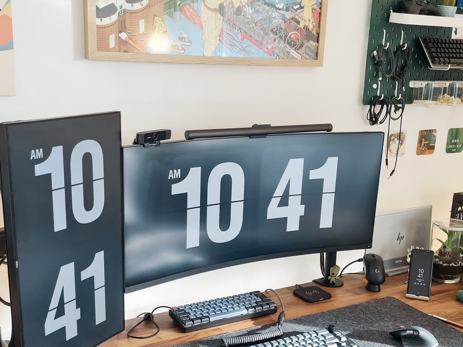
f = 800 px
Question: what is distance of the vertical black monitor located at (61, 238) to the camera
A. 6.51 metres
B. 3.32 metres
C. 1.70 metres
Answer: C. 1.70 metres

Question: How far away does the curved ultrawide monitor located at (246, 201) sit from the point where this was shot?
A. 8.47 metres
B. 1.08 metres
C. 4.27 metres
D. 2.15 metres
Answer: D. 2.15 metres

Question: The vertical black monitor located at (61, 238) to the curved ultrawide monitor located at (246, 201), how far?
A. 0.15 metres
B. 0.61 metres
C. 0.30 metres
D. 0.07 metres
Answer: B. 0.61 metres

